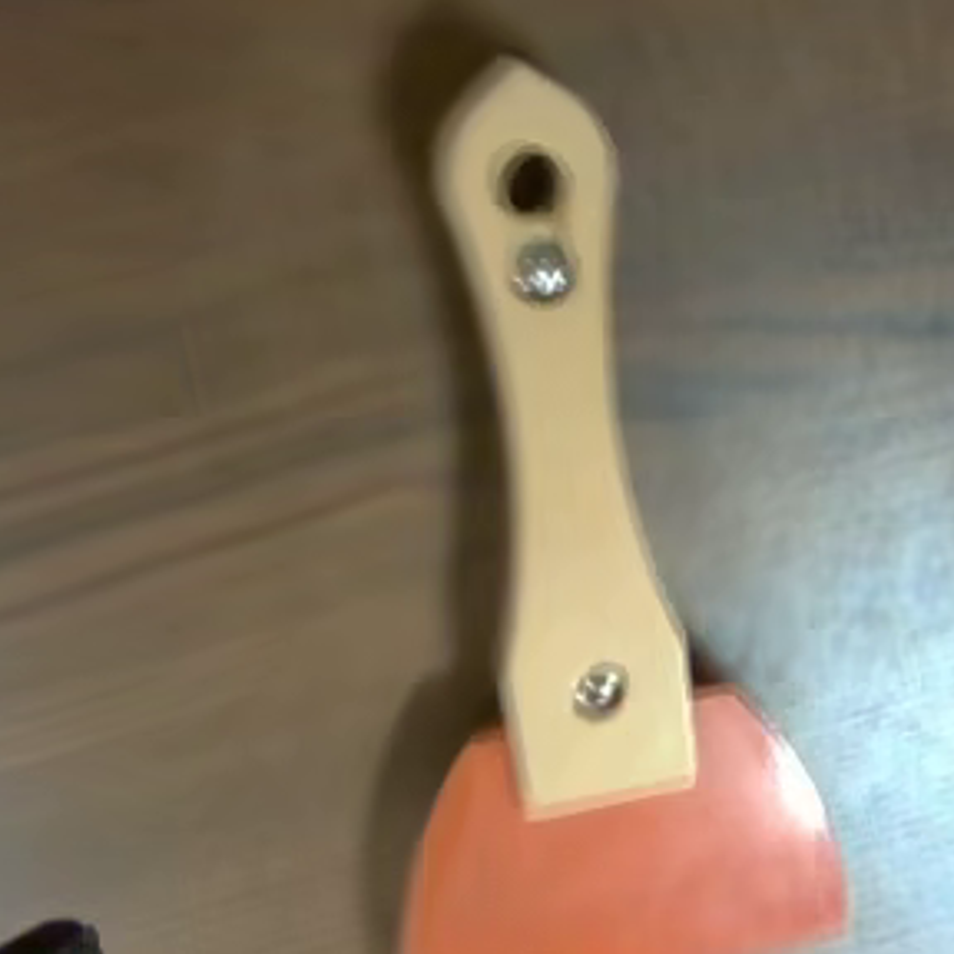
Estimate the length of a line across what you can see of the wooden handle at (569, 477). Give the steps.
Actual span ≈ 12.9 cm
Edges: (518, 65), (609, 798)
Apparent span = √((609 − 518)² + (798 − 65)²) = 739 px
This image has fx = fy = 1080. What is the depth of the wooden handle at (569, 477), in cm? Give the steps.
Distance = focal length × actual span / apparent span = 1080 × 12.9 / 739 = 18.9 cm
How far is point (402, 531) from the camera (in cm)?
19.6
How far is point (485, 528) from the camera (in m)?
0.199
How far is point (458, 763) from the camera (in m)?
0.206
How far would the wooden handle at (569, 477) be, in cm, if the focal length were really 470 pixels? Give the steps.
Distance = focal length × actual span / apparent span = 470 × 12.9 / 739 = 8.2 cm
